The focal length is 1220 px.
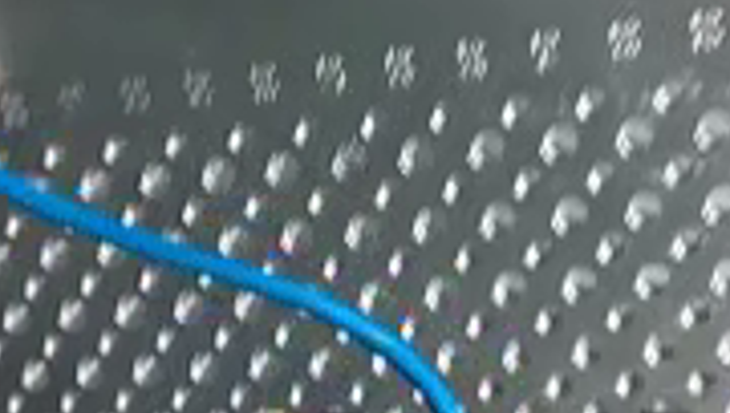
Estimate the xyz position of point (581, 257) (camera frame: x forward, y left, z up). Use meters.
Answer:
(0.324, -0.058, -0.013)

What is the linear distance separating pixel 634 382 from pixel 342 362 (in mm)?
86

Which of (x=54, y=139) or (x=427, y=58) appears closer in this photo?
(x=427, y=58)

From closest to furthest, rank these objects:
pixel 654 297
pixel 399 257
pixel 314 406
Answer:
pixel 654 297
pixel 399 257
pixel 314 406

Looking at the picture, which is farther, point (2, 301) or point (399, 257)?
point (2, 301)

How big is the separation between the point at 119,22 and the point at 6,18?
0.036 meters

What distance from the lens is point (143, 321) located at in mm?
378

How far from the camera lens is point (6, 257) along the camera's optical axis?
1.272 feet

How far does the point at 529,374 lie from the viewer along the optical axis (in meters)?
0.339

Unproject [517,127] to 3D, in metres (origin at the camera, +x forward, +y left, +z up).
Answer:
(0.320, -0.040, 0.021)

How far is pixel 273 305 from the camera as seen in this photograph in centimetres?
36.1

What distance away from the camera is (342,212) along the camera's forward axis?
1.130 feet

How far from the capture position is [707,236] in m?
0.310

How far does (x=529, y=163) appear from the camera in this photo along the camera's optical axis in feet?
1.055

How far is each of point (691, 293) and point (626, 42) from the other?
0.224 ft

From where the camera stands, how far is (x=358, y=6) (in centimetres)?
32.5

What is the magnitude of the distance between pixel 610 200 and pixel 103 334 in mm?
165

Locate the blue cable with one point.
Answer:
(83, 220)
